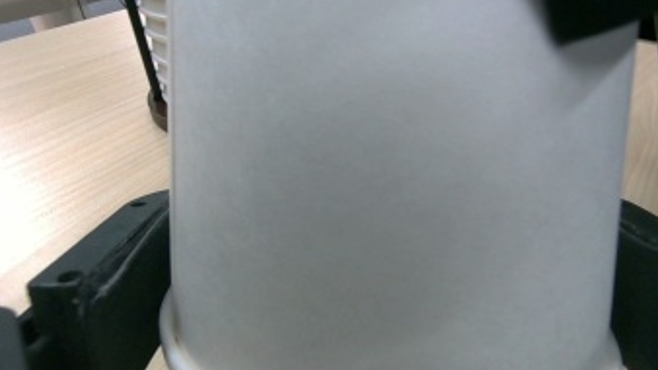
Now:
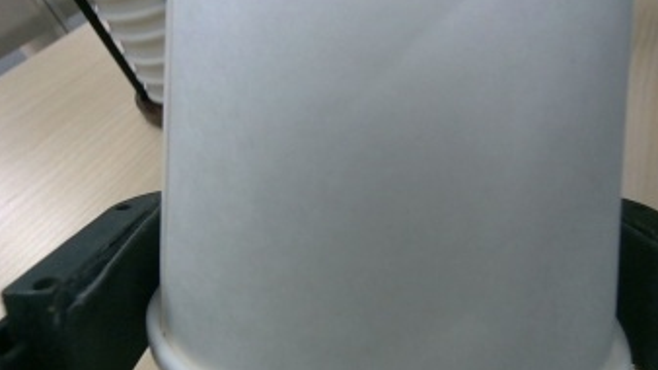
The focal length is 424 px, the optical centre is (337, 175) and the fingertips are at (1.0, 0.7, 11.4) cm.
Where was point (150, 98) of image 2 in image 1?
[163, 99]
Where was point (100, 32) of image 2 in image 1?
[135, 24]
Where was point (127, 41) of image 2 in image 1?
[157, 40]
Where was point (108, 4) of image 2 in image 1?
[150, 0]
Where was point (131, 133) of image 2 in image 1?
[133, 128]
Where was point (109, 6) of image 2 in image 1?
[152, 3]
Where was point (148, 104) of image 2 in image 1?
[160, 104]
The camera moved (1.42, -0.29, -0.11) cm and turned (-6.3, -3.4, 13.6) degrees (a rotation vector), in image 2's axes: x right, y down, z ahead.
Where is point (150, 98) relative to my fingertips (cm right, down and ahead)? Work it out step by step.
Match in image 1: (163, 99)
Lens distortion: small
Without the rotation = (163, 99) rotated by (6.3, 3.4, -13.6) degrees = (170, 93)
Parallax in x = 170 − 150 = 20 px
Pixels from centre = 170 − 337 = -167 px
Depth = (focal length × move right − pixels from centre × move ahead) ÷ parallax = (424 × 1.42 − (-167) × (-0.11)) ÷ 20 = (602.08 − 18.37) ÷ 20 = 583.71 ÷ 20 = 29.2 cm
Right of the camera = (x − centre x) × depth ÷ focal length = (150 − 337) × 29.2 ÷ 424 = -12.9 cm
Down from the camera = (y − centre y) × depth ÷ focal length = (98 − 175) × 29.2 ÷ 424 = -5.3 cm
Offset = (right, down, depth) − fingertips = (-12.9, -5.3, 29.2) − (1.0, 0.7, 11.4) = (-13.9, -6.0, 17.8) cm
Is that point where the fingertips would close? no
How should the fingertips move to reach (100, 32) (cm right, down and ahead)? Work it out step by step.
Match in image 1: (135, 24)
Lens distortion: small
Without the rotation = (135, 24) rotated by (6.3, 3.4, -13.6) degrees = (122, 25)
Parallax in x = 122 − 100 = 22 px
Pixels from centre = 122 − 337 = -215 px
Depth = (focal length × move right − pixels from centre × move ahead) ÷ parallax = (424 × 1.42 − (-215) × (-0.11)) ÷ 22 = (602.08 − 23.65) ÷ 22 = 578.43 ÷ 22 = 26.3 cm
Right of the camera ≈ -14.8 cm
Down from the camera ≈ -9.0 cm
Offset = (right, down, depth) − fingertips = (-14.8, -9.0, 26.3) − (1.0, 0.7, 11.4) = (-15.8, -9.7, 14.9) cm
Is that point where the fingertips would close? no
